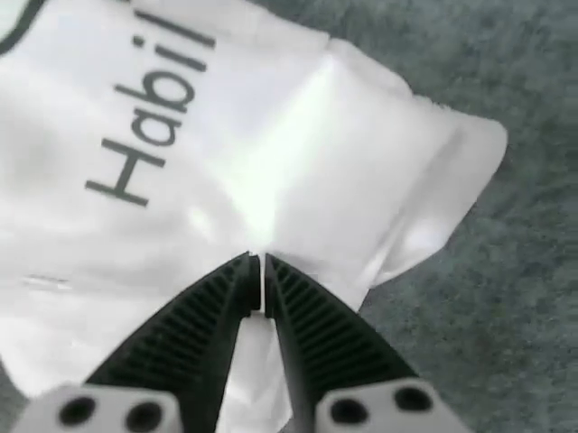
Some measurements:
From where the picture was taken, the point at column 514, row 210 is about 146 mm away.
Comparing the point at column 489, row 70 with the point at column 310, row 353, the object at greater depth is the point at column 489, row 70.
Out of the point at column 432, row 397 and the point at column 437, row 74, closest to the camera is the point at column 432, row 397.
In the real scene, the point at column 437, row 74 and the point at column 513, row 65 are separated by 22 mm, point to point.
